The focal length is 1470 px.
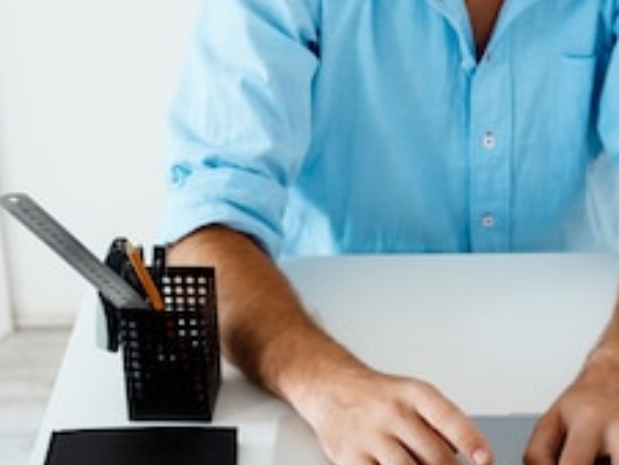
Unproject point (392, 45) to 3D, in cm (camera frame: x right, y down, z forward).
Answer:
(9, -20, 160)

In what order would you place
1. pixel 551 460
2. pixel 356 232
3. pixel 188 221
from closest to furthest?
pixel 551 460, pixel 188 221, pixel 356 232

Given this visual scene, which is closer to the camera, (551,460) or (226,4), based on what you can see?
(551,460)

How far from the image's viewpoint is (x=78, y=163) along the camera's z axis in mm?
2805

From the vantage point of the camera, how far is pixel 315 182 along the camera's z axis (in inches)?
67.0

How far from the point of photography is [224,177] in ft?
4.78

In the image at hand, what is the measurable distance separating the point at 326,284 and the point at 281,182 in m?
0.12

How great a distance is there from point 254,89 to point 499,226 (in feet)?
1.22

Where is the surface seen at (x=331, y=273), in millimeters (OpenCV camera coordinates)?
(22, 41, 1499)

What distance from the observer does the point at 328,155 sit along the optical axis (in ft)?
5.48

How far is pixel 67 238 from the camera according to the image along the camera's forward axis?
1.16m

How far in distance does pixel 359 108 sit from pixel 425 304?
0.95ft

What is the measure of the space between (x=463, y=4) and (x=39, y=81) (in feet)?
4.34

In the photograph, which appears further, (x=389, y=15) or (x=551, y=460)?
(x=389, y=15)

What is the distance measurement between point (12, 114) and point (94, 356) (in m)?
1.48

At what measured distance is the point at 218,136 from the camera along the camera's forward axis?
149cm

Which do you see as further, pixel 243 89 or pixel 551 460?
pixel 243 89

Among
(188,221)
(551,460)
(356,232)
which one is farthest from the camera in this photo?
(356,232)

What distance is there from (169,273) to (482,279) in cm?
39

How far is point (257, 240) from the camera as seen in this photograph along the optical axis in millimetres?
1466

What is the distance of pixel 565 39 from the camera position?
1616 mm

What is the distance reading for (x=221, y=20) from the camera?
154cm

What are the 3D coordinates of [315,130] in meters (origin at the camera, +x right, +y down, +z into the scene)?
(0.01, -0.11, 1.65)
